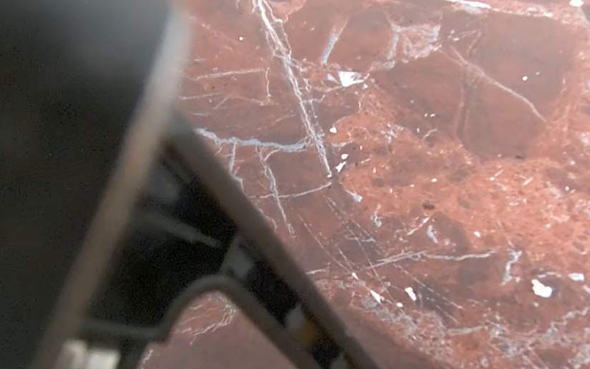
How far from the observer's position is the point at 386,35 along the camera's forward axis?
253mm

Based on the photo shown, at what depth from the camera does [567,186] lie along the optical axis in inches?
7.15

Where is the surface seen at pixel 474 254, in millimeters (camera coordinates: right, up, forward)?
(63, -24, 168)

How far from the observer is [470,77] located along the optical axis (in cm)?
22.6

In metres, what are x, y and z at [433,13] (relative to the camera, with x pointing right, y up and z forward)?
(0.071, 0.080, 0.260)

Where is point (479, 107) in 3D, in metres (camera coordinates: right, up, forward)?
(0.079, 0.029, 0.213)

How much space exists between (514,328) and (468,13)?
16.3 centimetres

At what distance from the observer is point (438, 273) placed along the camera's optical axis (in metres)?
0.165

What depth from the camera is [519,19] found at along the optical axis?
0.248 m

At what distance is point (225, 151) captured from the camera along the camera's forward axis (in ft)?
0.702

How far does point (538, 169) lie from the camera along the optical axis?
0.188m

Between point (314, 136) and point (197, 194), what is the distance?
0.554 ft

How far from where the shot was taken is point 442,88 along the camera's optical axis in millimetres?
224

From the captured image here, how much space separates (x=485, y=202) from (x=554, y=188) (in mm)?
26

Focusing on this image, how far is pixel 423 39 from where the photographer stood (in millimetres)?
247
